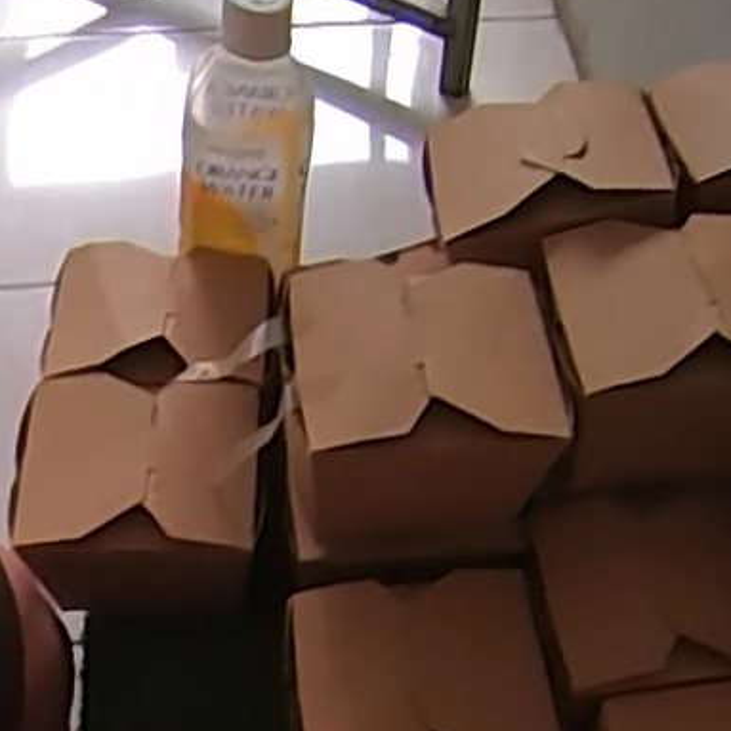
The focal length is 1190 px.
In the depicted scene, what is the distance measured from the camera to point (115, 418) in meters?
0.515

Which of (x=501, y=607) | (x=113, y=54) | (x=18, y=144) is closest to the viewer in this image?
(x=501, y=607)

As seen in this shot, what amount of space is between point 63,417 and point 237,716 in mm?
156

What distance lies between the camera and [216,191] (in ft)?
1.842

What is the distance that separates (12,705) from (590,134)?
1.022 feet

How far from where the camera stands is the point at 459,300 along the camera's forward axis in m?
0.451

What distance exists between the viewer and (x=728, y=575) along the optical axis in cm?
48.4

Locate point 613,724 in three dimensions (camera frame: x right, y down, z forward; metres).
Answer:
(0.096, 0.139, 0.453)

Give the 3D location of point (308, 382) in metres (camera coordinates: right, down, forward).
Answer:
(-0.021, 0.006, 0.440)

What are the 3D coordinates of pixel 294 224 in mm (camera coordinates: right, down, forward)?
(-33, -67, 572)

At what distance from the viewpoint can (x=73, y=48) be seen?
1584 mm

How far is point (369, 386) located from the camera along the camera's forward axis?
43.3 cm

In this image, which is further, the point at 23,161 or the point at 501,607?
the point at 23,161

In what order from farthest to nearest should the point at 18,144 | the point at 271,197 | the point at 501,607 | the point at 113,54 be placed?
the point at 18,144
the point at 113,54
the point at 271,197
the point at 501,607

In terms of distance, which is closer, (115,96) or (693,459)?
(693,459)

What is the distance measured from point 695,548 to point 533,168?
0.171 m

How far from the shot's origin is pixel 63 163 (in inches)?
77.27

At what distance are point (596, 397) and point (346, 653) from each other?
0.139 metres

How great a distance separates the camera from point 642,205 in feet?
1.591

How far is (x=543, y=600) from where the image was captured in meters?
0.476

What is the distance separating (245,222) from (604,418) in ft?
0.683

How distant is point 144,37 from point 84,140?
0.948 feet

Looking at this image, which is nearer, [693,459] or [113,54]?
[693,459]
